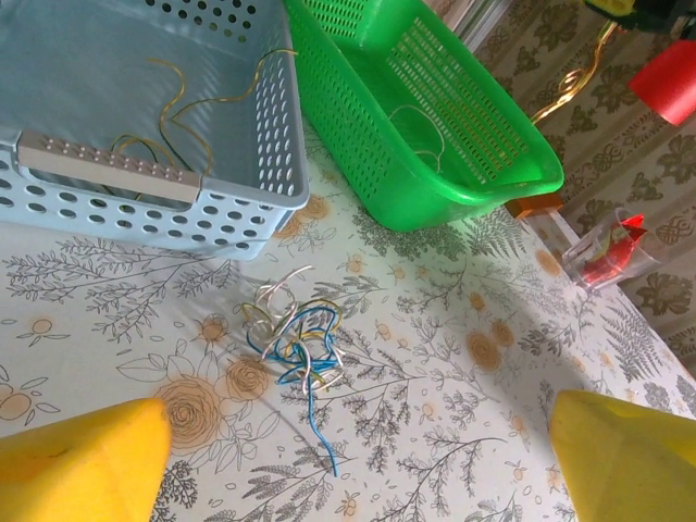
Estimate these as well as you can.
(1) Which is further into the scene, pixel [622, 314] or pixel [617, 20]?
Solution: Pixel [622, 314].
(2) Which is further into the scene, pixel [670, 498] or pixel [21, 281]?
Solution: Pixel [21, 281].
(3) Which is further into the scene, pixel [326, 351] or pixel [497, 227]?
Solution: Pixel [497, 227].
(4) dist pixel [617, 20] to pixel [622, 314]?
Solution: About 40.7 centimeters.
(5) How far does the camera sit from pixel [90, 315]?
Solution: About 23.9 centimeters.
